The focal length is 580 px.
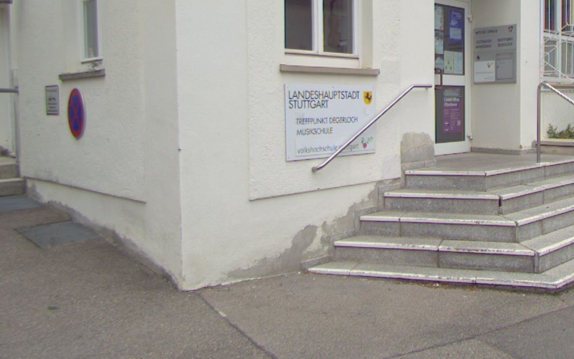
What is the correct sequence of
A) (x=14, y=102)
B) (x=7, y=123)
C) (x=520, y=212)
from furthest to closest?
(x=7, y=123) > (x=14, y=102) > (x=520, y=212)

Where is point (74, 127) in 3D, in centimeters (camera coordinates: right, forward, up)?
(-200, 602, 50)

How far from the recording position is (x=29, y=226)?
629cm

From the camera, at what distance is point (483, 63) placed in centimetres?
762

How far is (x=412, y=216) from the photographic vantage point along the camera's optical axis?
17.9 ft

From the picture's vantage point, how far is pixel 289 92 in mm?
5092

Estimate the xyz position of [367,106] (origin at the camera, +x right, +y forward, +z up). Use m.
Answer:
(0.80, 5.66, 0.70)

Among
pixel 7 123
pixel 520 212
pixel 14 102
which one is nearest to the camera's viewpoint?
pixel 520 212

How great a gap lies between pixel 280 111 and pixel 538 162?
3308 millimetres

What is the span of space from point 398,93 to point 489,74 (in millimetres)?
2373

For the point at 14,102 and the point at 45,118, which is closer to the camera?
the point at 45,118

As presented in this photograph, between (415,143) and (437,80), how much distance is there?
1.65 m

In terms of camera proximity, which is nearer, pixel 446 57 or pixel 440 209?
pixel 440 209

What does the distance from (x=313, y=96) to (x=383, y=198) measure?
1327mm

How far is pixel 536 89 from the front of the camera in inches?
301

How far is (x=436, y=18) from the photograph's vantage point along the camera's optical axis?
7634mm

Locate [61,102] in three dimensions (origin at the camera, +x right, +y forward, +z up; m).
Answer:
(-2.21, 6.26, 0.77)

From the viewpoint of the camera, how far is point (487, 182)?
576 centimetres

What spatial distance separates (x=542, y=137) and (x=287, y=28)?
12.3ft

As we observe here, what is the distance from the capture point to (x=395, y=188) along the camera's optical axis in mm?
5960

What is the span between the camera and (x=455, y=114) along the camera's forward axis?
26.3 feet

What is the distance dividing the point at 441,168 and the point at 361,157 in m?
0.87

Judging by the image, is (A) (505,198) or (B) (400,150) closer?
(A) (505,198)
